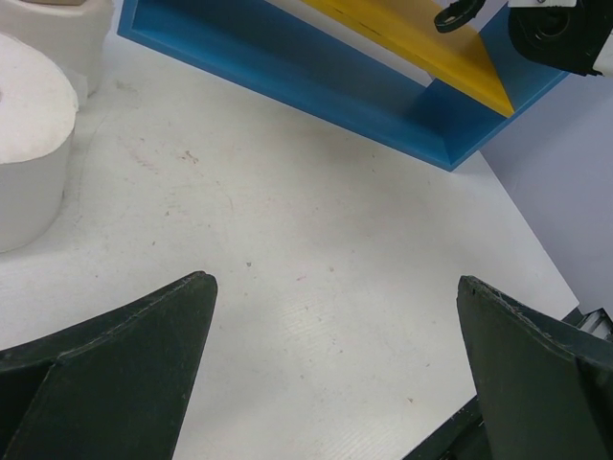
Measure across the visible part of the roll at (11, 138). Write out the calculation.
True span ≈ 13.8 cm
Edge pixels: (11, 37), (11, 248)
Apparent span = 248 - 37 = 211 px
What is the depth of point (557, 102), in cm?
74.7
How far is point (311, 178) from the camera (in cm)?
50.5
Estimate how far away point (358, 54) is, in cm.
71.1
